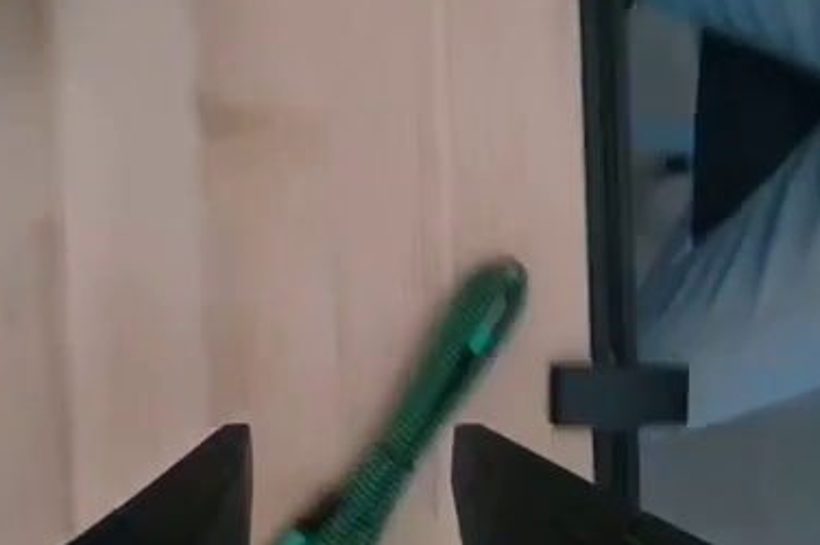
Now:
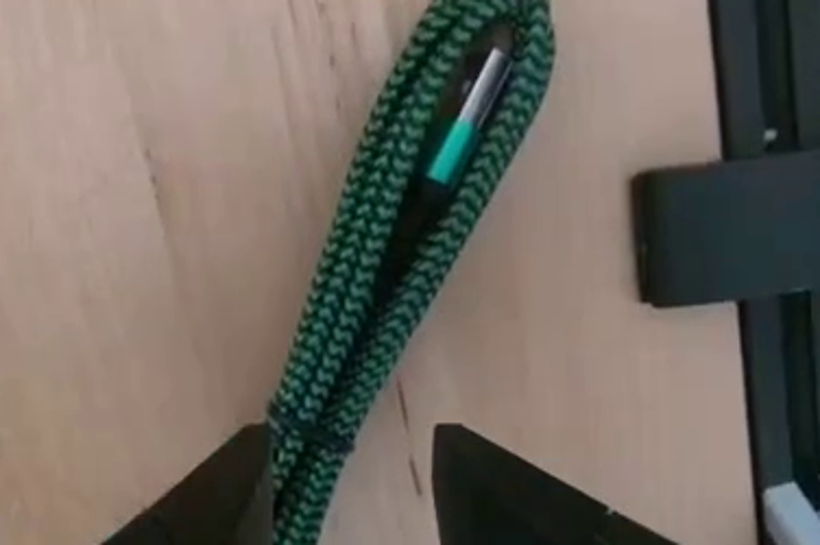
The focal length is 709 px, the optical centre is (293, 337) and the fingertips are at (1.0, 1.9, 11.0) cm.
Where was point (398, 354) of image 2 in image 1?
[441, 430]
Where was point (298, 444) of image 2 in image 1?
[393, 463]
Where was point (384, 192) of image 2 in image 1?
[452, 353]
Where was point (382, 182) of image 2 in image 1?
[452, 348]
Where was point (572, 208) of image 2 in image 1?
[524, 374]
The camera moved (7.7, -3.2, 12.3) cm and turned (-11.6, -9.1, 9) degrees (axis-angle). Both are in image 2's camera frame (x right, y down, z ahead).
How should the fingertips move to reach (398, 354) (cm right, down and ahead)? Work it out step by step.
In image 1: (441, 430)
Lens distortion: small
With the camera's turn undone = (441, 430) rotated by (11.6, 9.1, -9) degrees = (565, 253)
Parallax in x = 565 - 398 = 167 px
Pixels from centre = 565 - 293 = 272 px
Depth = (focal length * move right - pixels from centre * move ahead) / parallax = (709 * 7.7 - 272 * 12.3) / 167 = (5459.3 - 3345.6) / 167 = 2113.7 / 167 = 12.7 cm
Right of the camera = (x - centre x) * depth / focal length = (398 - 293) * 12.7 / 709 = 1.9 cm
Down from the camera = (y - centre y) * depth / focal length = (354 - 337) * 12.7 / 709 = 0.3 cm
From the fingertips = (right, down, depth) - fingertips = (1.9, 0.3, 12.7) - (1.0, 1.9, 11.0) = (0.9, -1.6, 1.7) cm
Between the fingers? no
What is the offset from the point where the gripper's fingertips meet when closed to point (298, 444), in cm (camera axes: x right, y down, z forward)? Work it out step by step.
In image 1: (393, 463)
Lens distortion: small
With the camera's turn undone = (393, 463) rotated by (11.6, 9.1, -9) degrees = (517, 294)
Parallax in x = 517 - 298 = 219 px
Pixels from centre = 517 - 293 = 224 px
Depth = (focal length * move right - pixels from centre * move ahead) / parallax = (709 * 7.7 - 224 * 12.3) / 219 = (5459.3 - 2755.2) / 219 = 2704.1 / 219 = 12.3 cm
Right of the camera = (x - centre x) * depth / focal length = (298 - 293) * 12.3 / 709 = 0.1 cm
Down from the camera = (y - centre y) * depth / focal length = (444 - 337) * 12.3 / 709 = 1.9 cm
From the fingertips = (right, down, depth) - fingertips = (0.1, 1.9, 12.3) - (1.0, 1.9, 11.0) = (-0.9, 0.0, 1.3) cm
Between the fingers? maybe
